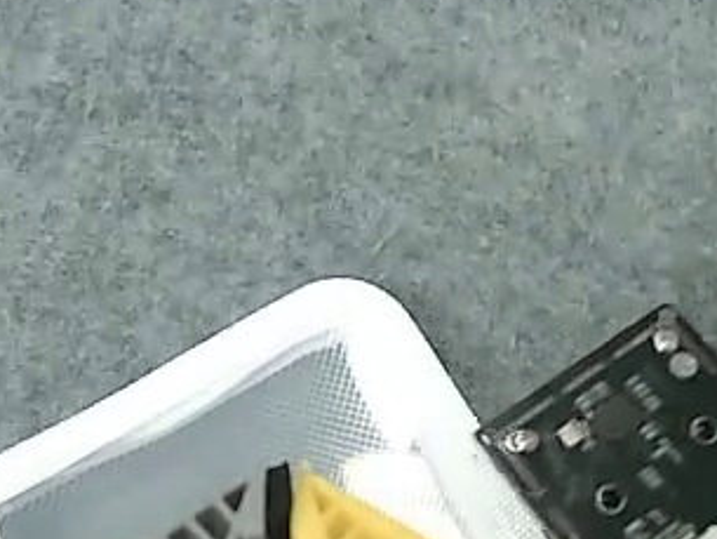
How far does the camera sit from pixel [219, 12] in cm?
29.4
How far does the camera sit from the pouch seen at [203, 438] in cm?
25.0
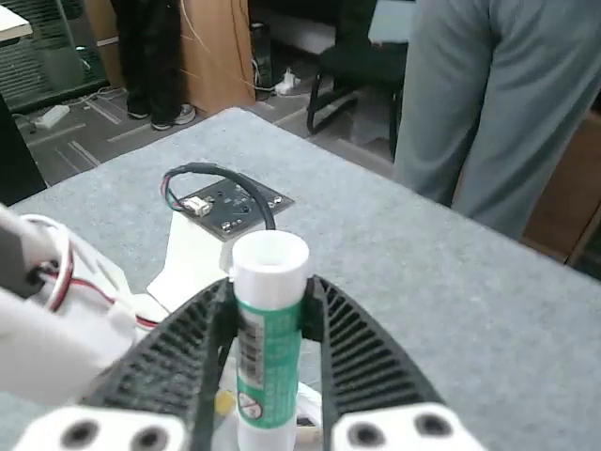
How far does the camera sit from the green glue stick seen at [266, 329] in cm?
12.9
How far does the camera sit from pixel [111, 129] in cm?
202.0
